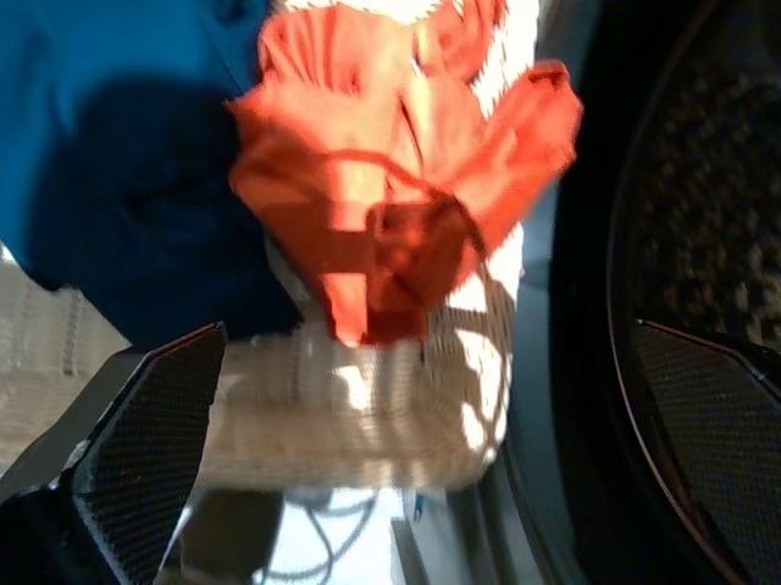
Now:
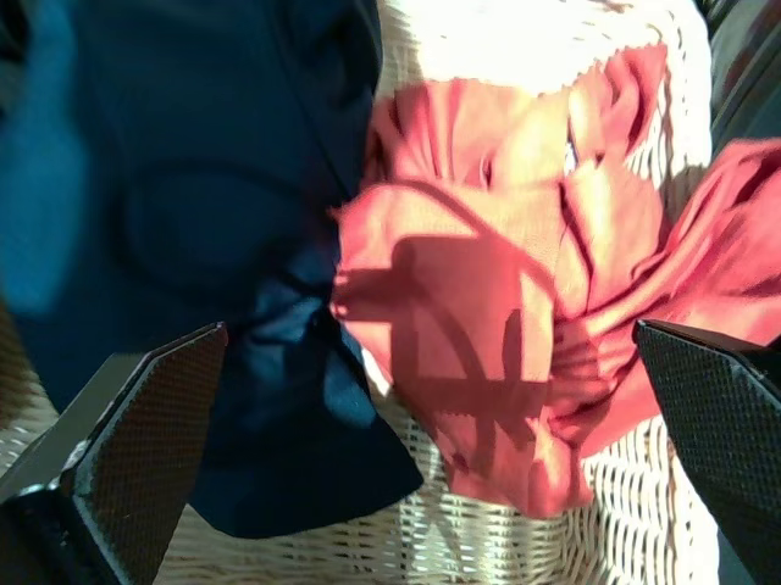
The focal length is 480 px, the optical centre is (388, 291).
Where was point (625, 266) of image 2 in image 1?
[446, 154]
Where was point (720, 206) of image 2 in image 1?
[514, 111]
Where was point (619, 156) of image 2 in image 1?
[450, 73]
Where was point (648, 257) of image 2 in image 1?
[464, 148]
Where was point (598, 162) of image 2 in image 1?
[434, 76]
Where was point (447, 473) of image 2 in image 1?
[321, 314]
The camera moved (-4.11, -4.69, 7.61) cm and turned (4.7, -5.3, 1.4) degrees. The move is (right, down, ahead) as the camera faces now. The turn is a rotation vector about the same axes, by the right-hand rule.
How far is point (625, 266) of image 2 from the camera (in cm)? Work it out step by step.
In image 1: (446, 154)
Lens distortion: small
Corrected for the turn = (446, 154) rotated by (-4.7, 5.3, -1.4) degrees = (487, 192)
Shift in x = 487 - 625 = -138 px
Pixels from centre = 487 - 388 = 99 px
Depth = (focal length * move right - pixels from centre * move ahead) / shift = (480 * (-4.11) - 99 * 7.61) / (-138) = (-1972.8 - 753.39) / (-138) = -2726.19 / (-138) = 19.8 cm
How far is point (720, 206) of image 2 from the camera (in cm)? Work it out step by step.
In image 1: (514, 111)
Lens distortion: small
Corrected for the turn = (514, 111) rotated by (-4.7, 5.3, -1.4) degrees = (555, 147)
Shift in x = 555 - 720 = -165 px
Pixels from centre = 555 - 388 = 167 px
Depth = (focal length * move right - pixels from centre * move ahead) / shift = (480 * (-4.11) - 167 * 7.61) / (-165) = (-1972.8 - 1270.87) / (-165) = -3243.67 / (-165) = 19.7 cm
